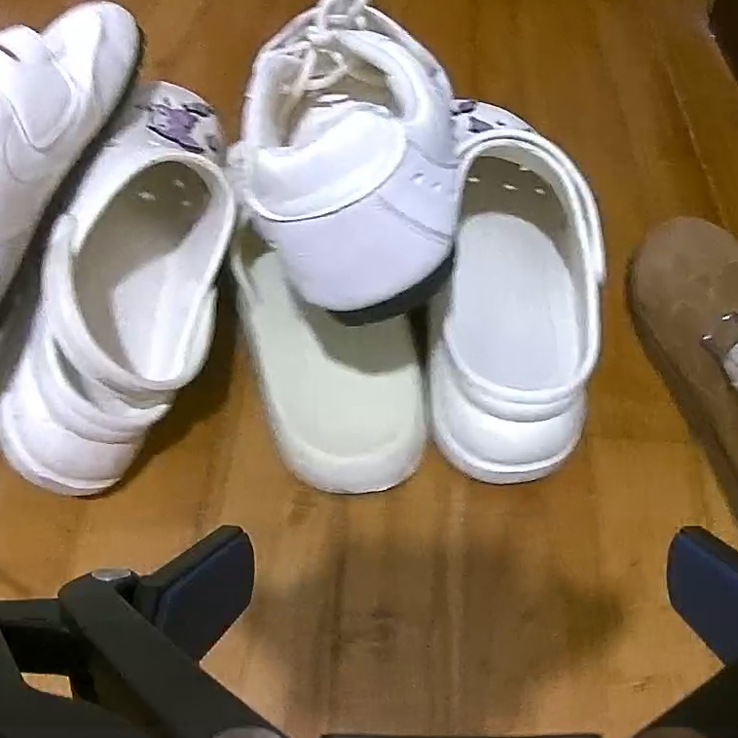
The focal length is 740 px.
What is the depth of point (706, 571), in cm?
11.5
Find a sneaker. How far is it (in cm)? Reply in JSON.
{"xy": [340, 164], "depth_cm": 26.7}
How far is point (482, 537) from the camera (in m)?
0.371
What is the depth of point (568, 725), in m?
0.321
